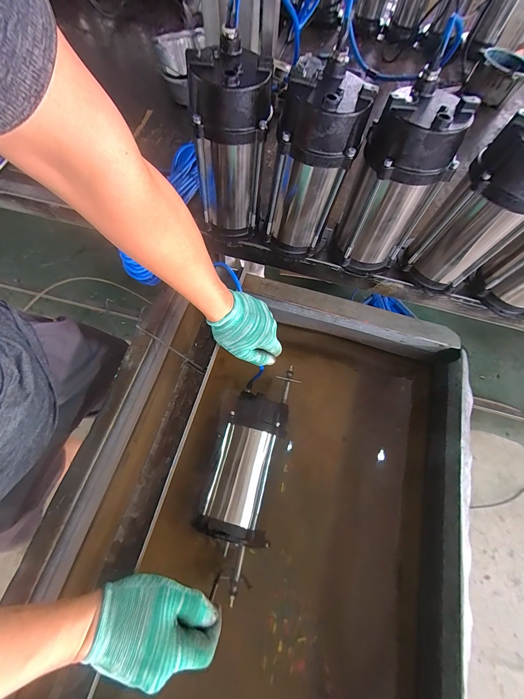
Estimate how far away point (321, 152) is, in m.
0.415
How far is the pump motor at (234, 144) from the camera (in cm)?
47.4
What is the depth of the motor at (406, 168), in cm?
46.1
